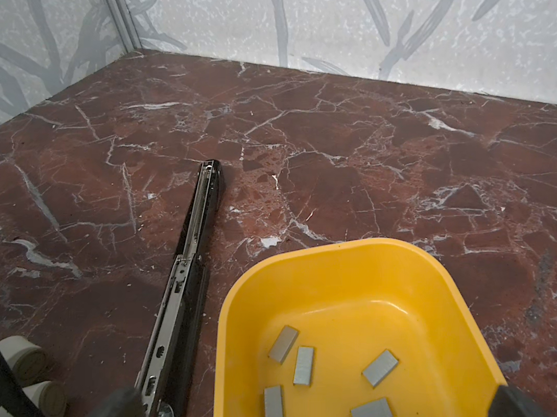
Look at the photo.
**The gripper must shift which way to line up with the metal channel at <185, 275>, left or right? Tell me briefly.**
The answer is left.

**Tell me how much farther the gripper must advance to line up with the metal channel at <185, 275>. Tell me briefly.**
194 mm.

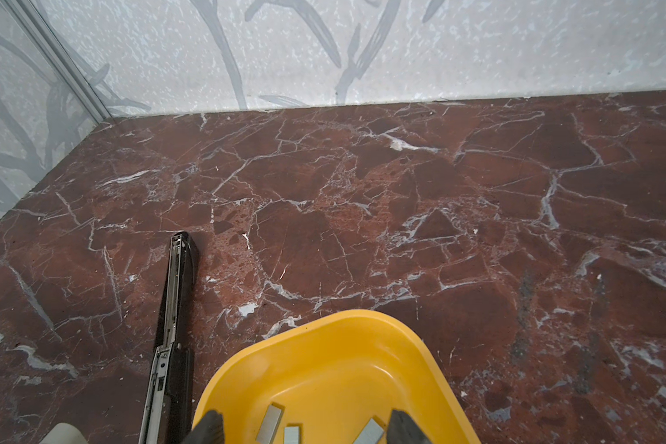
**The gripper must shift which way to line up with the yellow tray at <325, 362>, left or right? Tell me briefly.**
The answer is right.

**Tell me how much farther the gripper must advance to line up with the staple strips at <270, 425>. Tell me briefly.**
97 mm.

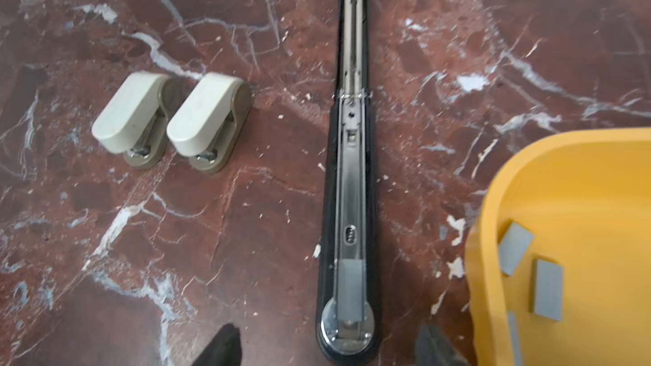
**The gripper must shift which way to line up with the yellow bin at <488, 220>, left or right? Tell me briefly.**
The answer is right.

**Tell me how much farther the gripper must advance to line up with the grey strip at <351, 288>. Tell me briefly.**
48 mm.

